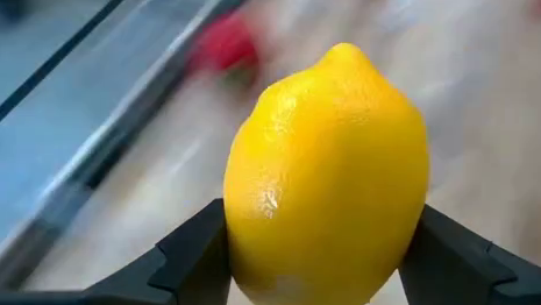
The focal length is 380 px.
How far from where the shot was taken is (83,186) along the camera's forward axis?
31.9cm

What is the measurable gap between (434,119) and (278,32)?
0.187 metres

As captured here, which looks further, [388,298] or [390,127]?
[388,298]

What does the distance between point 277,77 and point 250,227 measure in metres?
0.308

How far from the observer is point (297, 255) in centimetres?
7.5

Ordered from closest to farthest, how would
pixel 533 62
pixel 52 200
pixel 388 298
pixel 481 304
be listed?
pixel 481 304
pixel 388 298
pixel 52 200
pixel 533 62

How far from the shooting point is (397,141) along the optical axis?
0.239 ft

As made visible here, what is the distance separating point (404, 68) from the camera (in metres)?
0.364

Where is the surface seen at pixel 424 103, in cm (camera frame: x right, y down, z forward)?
(14.0, -4.5, 34.0)

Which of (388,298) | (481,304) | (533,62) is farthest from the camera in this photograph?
(533,62)

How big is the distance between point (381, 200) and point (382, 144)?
1.1cm

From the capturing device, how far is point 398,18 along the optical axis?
1.318ft

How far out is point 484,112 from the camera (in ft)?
1.076

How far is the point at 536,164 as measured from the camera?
0.970 feet

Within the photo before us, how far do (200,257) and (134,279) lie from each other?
1.4cm

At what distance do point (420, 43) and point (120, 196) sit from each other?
32.2 centimetres

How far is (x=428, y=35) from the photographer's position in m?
0.385

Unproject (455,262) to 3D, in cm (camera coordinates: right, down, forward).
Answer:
(3.6, 2.1, 7.1)

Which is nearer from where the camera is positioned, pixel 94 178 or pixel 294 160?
pixel 294 160

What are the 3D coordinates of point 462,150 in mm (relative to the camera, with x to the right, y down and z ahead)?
(161, -1, 310)

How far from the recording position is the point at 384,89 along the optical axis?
77mm

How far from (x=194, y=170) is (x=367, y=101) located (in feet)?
0.879
